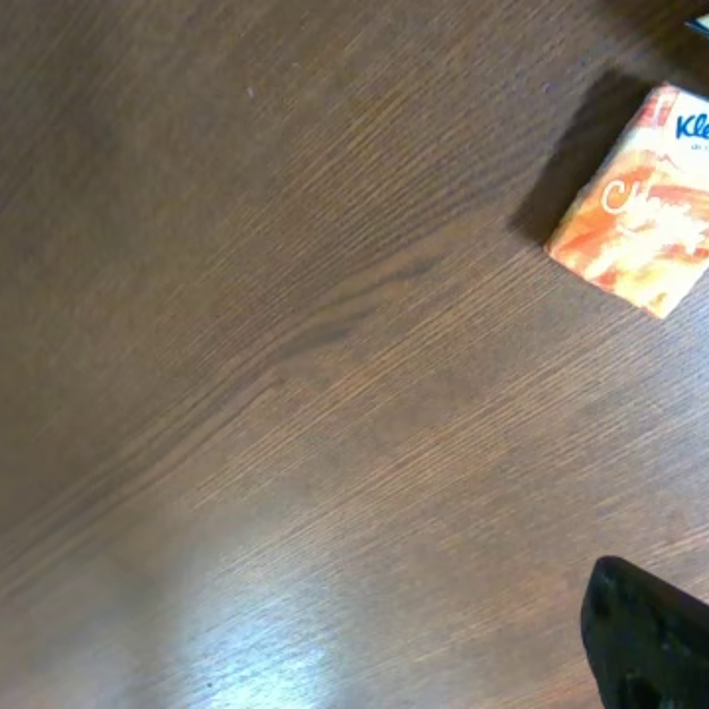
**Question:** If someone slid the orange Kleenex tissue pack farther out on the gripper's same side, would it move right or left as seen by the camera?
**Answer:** right

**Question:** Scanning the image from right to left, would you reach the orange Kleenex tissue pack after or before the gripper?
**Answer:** before

